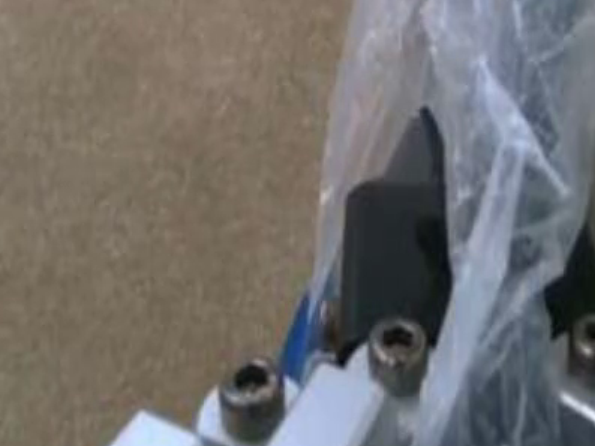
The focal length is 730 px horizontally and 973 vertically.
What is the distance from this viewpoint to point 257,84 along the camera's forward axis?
0.483 m

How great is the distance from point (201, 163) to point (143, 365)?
101 millimetres

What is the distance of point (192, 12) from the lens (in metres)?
0.495

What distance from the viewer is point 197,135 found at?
462 mm

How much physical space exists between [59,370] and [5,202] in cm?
8.0

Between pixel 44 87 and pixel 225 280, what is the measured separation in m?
0.141

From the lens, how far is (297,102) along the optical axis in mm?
484

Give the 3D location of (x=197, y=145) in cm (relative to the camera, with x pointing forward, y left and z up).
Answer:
(45.9, 6.0, 3.6)

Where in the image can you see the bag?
(502, 6)

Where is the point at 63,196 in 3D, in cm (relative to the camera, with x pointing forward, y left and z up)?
(43.2, 13.0, 1.2)

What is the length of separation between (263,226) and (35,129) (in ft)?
0.452

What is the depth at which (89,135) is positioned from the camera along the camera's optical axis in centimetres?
44.9

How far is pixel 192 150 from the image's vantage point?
457 millimetres

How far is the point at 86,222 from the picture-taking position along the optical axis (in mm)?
429

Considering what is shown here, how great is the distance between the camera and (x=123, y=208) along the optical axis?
1.430 ft
